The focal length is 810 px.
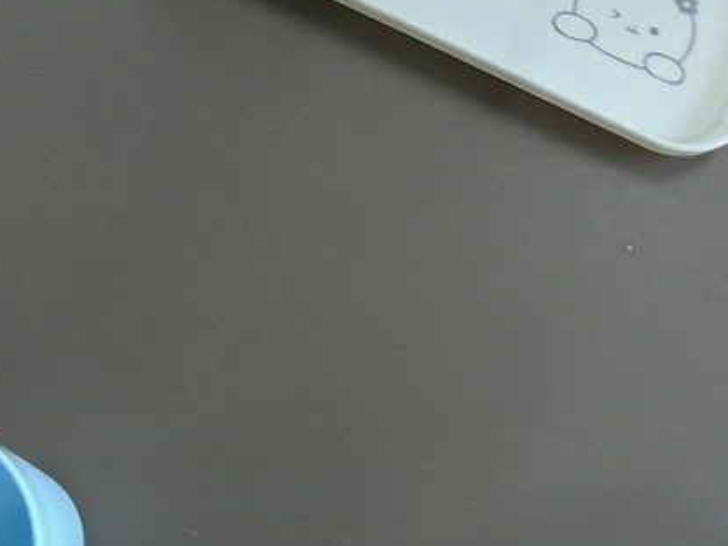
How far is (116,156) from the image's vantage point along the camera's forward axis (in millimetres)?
320

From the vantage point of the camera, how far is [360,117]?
0.333 meters

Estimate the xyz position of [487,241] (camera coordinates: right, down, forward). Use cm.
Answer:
(4.9, -1.2, 32.3)

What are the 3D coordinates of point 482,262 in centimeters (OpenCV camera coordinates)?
(4.7, -0.4, 32.0)

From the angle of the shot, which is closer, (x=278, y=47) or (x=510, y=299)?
(x=510, y=299)

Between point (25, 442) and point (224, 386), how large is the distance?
0.241 feet

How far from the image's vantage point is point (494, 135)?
336mm

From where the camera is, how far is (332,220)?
320 mm

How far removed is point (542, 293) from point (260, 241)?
112 mm

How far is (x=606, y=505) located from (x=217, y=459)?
0.478 ft

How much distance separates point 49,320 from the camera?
29.9 centimetres

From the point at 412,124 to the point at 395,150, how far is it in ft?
0.045

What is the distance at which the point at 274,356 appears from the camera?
303 mm

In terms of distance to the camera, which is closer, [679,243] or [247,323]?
[247,323]

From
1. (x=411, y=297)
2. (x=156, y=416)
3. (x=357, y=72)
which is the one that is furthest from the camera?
(x=357, y=72)

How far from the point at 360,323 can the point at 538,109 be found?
0.119m

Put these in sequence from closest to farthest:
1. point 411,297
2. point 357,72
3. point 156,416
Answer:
point 156,416
point 411,297
point 357,72

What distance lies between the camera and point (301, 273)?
0.313 meters

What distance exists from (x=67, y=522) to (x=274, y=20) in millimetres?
214

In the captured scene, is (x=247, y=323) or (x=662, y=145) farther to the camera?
(x=662, y=145)

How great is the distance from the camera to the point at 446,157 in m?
0.332

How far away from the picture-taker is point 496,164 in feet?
1.091

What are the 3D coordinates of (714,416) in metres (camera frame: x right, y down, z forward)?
(0.136, 0.055, 0.311)
